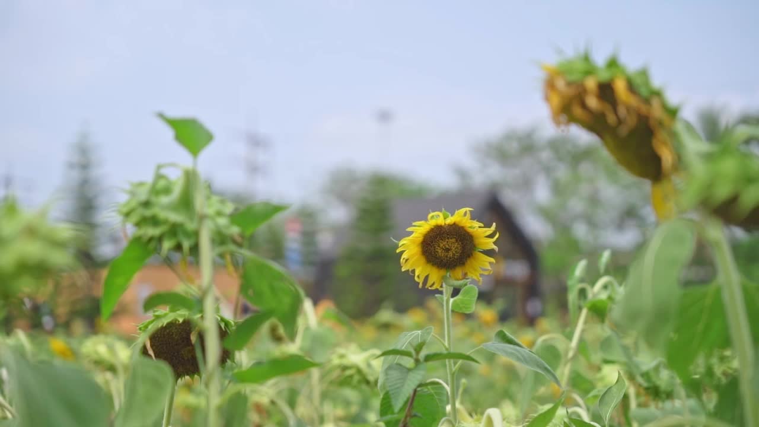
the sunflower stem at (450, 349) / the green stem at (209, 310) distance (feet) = 2.2
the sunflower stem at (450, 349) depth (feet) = 6.7
